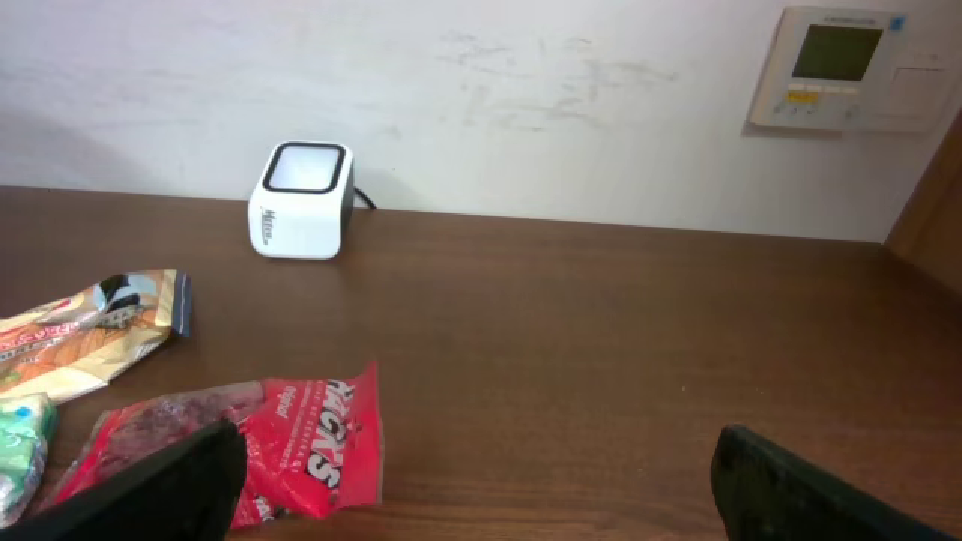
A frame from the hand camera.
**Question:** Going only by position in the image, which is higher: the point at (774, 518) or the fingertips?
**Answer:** the fingertips

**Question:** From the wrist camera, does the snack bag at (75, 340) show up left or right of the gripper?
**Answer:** left

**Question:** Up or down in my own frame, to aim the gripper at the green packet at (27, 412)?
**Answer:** down

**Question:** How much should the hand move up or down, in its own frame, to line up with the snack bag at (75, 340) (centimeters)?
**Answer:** 10.8 cm down

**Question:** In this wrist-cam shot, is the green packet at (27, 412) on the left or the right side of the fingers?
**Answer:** left

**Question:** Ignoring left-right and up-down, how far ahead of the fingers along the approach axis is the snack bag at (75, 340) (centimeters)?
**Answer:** 20.3 cm

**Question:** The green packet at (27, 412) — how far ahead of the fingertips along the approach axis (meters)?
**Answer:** 0.138 m

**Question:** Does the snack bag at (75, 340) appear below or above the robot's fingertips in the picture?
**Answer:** above

